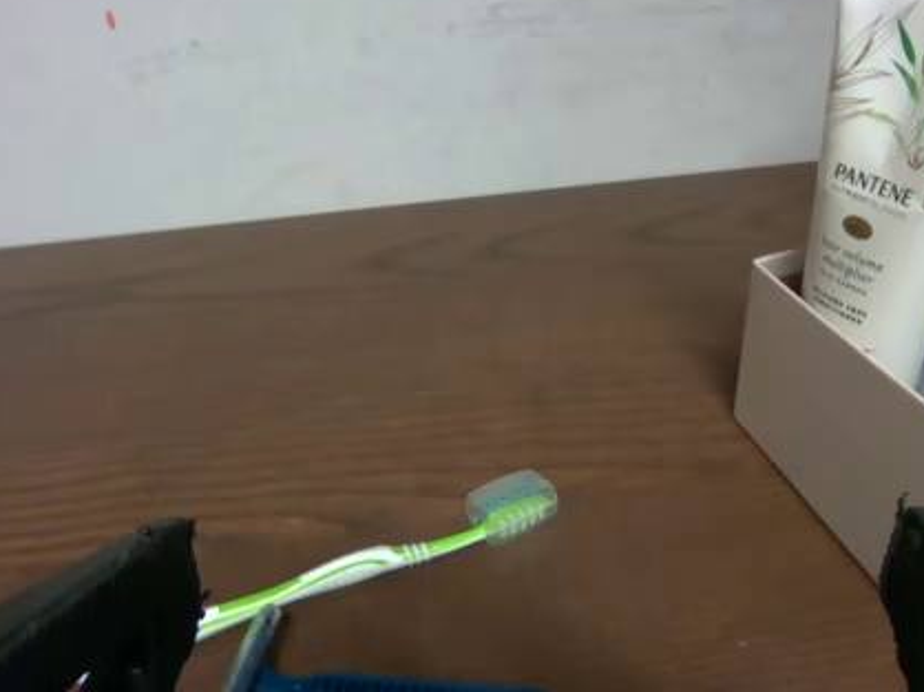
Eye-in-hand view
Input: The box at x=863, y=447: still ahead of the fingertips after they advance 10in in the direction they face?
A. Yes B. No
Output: B
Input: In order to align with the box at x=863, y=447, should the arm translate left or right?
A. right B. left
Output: A
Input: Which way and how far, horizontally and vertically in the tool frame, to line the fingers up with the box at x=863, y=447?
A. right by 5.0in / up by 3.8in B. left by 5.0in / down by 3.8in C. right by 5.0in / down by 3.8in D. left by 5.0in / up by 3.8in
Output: C
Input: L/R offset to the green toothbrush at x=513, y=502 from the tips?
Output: left by 0.2in
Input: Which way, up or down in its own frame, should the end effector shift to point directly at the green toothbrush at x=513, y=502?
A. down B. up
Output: A
